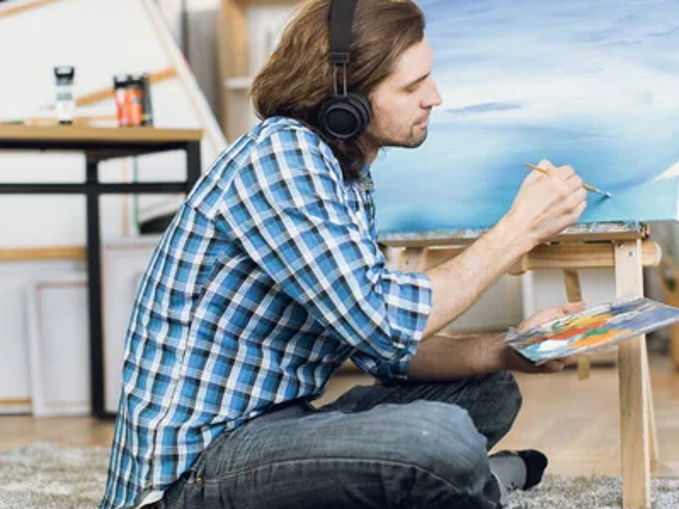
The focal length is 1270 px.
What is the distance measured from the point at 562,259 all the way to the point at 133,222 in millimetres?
2215

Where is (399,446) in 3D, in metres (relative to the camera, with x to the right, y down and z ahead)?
(0.07, 0.24, 1.59)

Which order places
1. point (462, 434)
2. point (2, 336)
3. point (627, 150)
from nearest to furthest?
point (462, 434), point (627, 150), point (2, 336)

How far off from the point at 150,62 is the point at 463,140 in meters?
2.39

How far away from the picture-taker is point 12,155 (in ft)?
13.0

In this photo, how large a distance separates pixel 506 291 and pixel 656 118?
9.54 feet

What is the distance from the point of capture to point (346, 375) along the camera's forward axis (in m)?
4.41

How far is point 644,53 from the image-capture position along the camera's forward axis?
83.8 inches

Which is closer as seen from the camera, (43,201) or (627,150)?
(627,150)

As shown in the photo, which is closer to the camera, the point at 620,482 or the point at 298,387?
the point at 298,387

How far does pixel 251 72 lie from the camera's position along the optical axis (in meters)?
4.91

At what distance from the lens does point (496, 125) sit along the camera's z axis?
2188 mm

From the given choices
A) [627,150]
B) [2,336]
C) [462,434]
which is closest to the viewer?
[462,434]

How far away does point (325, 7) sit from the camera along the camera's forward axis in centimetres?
177

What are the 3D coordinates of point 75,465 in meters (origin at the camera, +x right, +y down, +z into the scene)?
(-0.54, 0.43, 2.61)

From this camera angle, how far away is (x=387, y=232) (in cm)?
216

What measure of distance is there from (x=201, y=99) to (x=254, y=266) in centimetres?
269

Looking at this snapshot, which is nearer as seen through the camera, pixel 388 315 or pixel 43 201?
pixel 388 315

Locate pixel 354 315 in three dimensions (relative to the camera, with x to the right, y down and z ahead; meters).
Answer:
(0.02, 0.08, 1.61)

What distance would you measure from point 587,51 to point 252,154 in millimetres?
786

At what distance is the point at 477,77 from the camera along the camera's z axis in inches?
88.8

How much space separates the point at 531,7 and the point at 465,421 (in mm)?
922

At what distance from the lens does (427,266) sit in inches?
87.8
